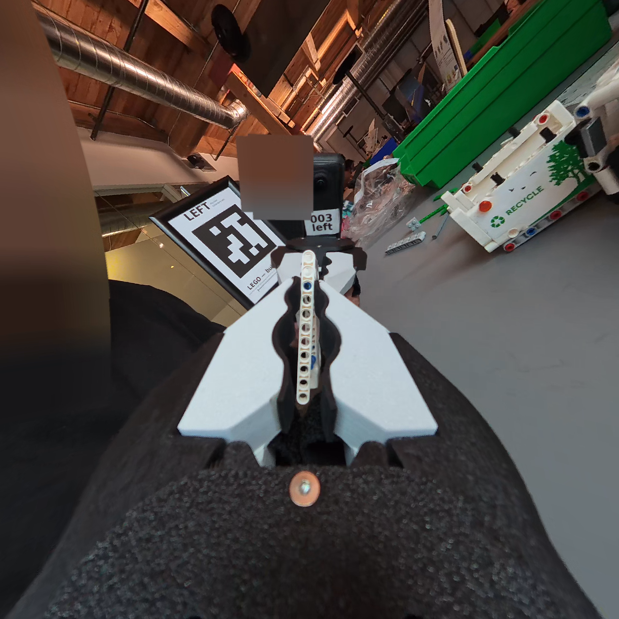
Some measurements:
larger camera distance the green bin seen at (502, 100) or the point at (394, 168): the point at (394, 168)
larger camera distance the beam seen at (305, 335) or the point at (371, 273): the point at (371, 273)
larger camera distance the point at (587, 371) or the point at (512, 371): the point at (512, 371)
